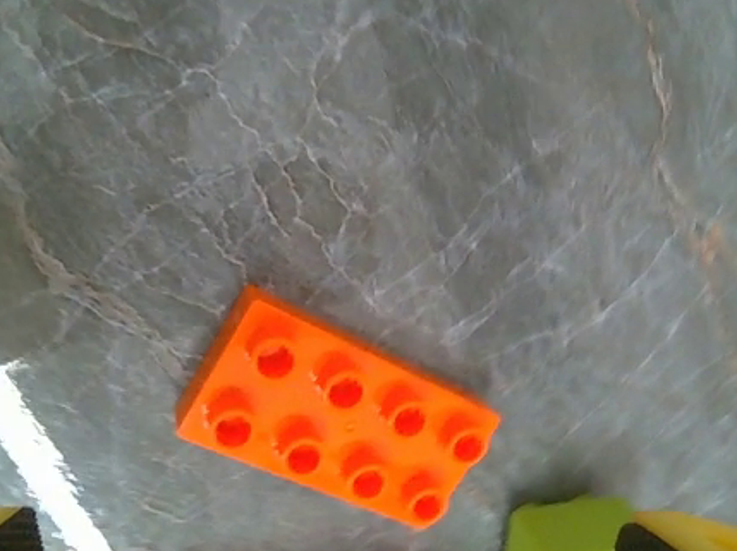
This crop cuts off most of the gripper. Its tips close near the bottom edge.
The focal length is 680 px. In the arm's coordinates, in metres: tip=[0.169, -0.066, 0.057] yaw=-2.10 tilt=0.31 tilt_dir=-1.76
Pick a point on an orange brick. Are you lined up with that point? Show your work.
Orange brick: at (339, 429)
Spot straight below the gripper: (266, 402)
Offset right in the image ~ 0.014 m
Offset up in the image ~ -0.009 m
Image right, in the arm's axes = (cos(yaw), sin(yaw)) = (cos(-2.10), sin(-2.10)) = (-0.505, -0.863)
Image up, in the arm's axes = (-sin(yaw), cos(yaw)) = (0.863, -0.505)
Move = offset right * image right + offset up * image up = 0.014 * (-0.505, -0.863) + (-0.009) * (0.863, -0.505) = (-0.015, -0.008) m
Goal = tip + move = (0.169, -0.066) + (-0.015, -0.008) = (0.154, -0.074) m
Length of the move = sqrt((-0.015)**2 + (-0.008)**2) = 0.017 m
Lined up (within 0.02 m)? 0.017 < 0.02, so yes
